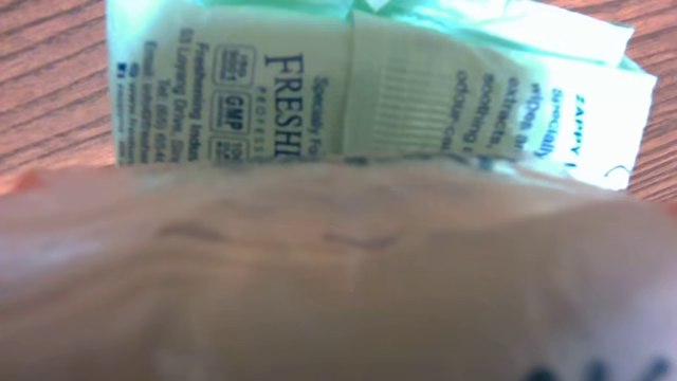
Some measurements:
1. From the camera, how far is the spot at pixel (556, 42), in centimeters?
14.3 cm
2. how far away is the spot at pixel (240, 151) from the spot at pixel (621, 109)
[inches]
5.9 in
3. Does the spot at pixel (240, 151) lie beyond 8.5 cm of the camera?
yes
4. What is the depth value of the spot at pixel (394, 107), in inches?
4.8 in
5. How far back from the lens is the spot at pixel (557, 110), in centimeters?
13.2 cm
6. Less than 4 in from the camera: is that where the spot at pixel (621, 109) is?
no
